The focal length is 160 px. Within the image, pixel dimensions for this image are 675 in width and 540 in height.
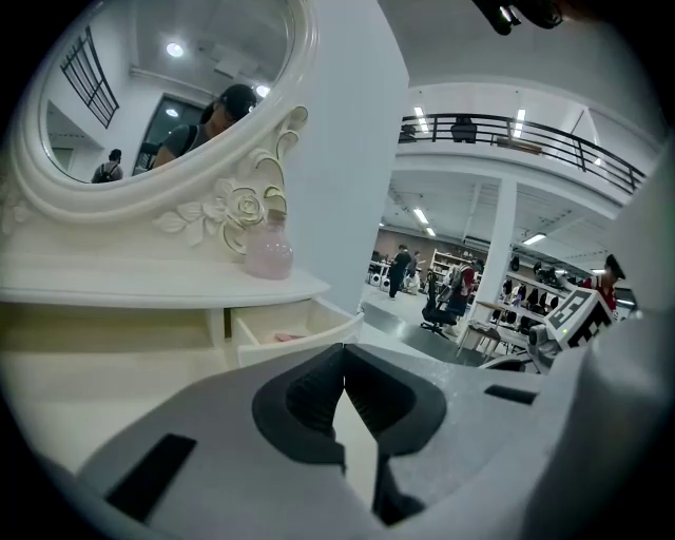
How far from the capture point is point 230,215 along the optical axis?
0.692 ft

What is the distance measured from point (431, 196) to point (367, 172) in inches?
134.70

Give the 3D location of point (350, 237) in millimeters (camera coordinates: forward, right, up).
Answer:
(543, 36, 101)

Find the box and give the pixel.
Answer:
(291, 331)

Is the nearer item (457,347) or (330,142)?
(330,142)

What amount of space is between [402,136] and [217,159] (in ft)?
11.950

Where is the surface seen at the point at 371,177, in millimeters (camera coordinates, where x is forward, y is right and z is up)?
(541, 116, 332)

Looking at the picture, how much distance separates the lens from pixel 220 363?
0.482ft

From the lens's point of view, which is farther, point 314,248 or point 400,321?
point 400,321

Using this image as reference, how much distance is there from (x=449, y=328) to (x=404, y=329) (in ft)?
3.529

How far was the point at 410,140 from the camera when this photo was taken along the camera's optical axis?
7.835ft

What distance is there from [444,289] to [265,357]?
3.362 m

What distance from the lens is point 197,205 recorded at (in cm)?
17.9

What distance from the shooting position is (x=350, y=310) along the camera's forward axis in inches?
27.21

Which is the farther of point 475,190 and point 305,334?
point 475,190

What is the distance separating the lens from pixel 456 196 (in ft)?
8.597

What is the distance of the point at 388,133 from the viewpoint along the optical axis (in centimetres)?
54.7

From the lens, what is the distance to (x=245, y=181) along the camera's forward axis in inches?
8.67
